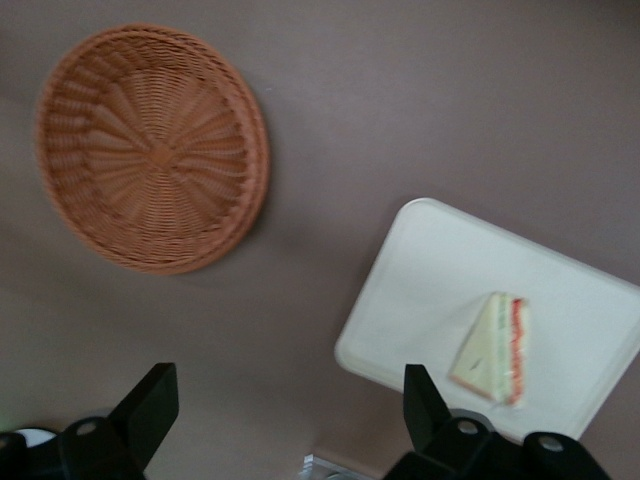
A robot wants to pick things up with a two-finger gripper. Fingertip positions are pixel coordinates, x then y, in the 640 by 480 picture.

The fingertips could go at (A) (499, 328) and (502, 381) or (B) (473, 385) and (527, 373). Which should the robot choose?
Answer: B

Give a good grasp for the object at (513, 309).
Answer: [[471, 357], [530, 353]]

